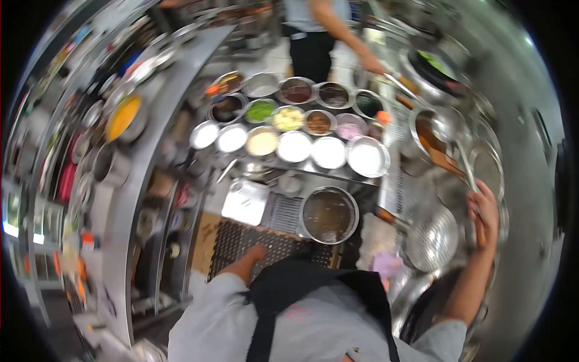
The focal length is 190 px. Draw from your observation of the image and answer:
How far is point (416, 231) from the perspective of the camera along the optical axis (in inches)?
21.91

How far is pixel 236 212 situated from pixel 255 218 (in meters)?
0.120

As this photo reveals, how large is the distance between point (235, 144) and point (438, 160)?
64.4 centimetres

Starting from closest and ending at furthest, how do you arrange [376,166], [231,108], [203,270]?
[376,166] < [231,108] < [203,270]

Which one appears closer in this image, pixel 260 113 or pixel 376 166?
pixel 376 166

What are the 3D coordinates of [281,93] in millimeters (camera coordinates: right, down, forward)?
(-17, -376, 691)

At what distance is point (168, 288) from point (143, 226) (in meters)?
0.666

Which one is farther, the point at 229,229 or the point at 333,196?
the point at 229,229

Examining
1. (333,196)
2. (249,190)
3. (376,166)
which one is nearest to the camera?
(376,166)

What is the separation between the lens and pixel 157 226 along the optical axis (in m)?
0.818

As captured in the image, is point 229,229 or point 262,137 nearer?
point 262,137

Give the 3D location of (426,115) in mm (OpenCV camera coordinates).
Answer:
(511, -255, 491)

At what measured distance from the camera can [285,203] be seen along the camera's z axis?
1.381 m

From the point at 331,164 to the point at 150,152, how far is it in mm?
717

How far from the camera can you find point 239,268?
483mm

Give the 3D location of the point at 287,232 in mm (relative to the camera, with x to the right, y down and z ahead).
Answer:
(12, 335, 1293)

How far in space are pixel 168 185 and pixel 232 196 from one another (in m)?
0.387

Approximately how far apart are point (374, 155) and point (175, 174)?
3.155 feet

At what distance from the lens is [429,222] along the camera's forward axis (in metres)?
0.561

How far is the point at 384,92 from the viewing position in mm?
712

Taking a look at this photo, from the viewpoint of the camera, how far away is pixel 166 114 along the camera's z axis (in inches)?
25.20

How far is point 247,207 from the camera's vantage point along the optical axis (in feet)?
3.447

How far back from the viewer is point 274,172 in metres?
0.989
